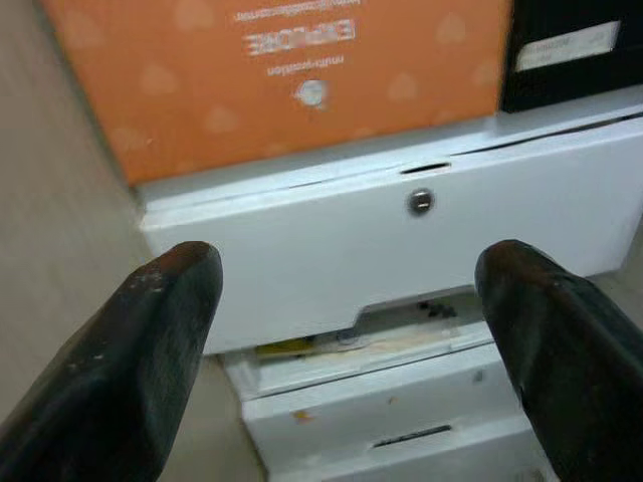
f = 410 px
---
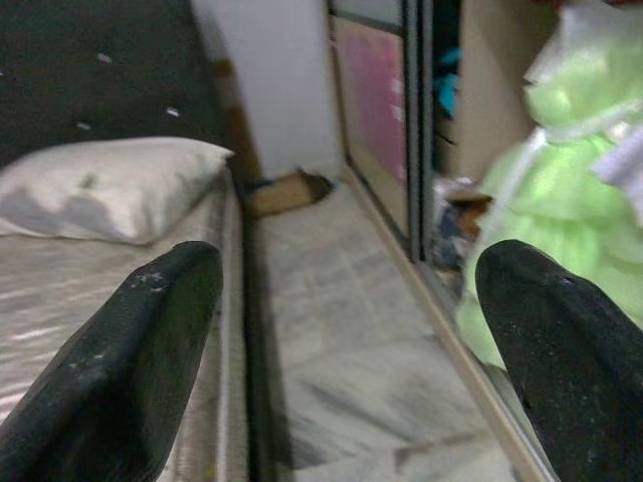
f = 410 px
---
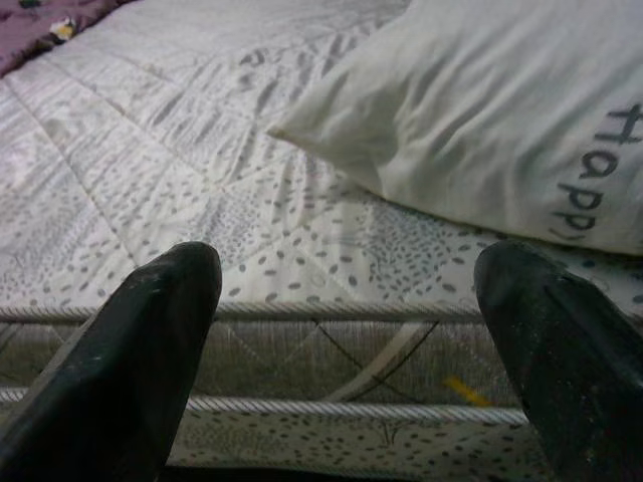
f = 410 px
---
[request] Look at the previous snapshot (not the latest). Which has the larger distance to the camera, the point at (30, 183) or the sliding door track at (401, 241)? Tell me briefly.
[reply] the sliding door track at (401, 241)
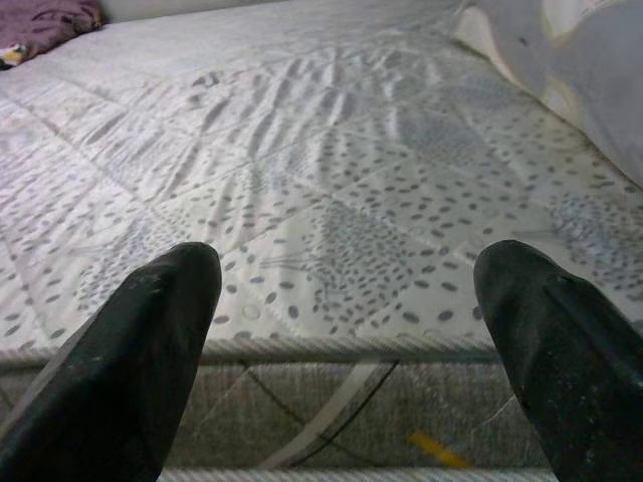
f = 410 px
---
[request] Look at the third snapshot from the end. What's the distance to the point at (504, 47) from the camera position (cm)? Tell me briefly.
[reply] Roughly 83.9 cm from the viewpoint.
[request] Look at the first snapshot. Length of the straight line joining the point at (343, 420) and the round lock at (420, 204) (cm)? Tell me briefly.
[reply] I'd say 31.1 cm.
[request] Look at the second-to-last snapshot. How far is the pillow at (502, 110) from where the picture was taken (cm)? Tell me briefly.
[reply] It's 22.3 cm away.
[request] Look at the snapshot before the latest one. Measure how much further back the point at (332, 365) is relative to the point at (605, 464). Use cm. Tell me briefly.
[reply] Depth difference is 20.0 cm.
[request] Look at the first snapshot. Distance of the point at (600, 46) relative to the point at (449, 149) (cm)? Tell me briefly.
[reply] My estimate is 11.9 cm.
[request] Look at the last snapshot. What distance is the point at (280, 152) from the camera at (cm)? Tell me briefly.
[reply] Looks like 37.7 cm.
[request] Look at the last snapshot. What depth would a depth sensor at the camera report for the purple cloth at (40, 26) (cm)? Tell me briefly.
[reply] Approximately 110.9 cm.
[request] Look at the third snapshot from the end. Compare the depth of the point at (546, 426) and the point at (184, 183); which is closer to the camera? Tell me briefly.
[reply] Should be the point at (546, 426).
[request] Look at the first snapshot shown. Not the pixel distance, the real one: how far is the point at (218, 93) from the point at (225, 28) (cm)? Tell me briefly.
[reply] Close to 3.8 cm.
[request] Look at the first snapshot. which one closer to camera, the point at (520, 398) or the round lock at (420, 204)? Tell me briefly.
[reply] The point at (520, 398) is closest.
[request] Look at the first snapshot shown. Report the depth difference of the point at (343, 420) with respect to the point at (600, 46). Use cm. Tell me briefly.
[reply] 21.7 cm more distance.
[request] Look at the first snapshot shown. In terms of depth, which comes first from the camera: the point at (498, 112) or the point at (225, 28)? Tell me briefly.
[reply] It looks like the point at (225, 28) is nearer.
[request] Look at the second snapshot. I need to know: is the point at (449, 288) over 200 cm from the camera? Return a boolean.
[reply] False
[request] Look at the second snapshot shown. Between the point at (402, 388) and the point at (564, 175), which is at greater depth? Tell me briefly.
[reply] The point at (402, 388) lies farther out.
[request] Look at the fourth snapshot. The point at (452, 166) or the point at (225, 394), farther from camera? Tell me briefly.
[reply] Probably the point at (452, 166).
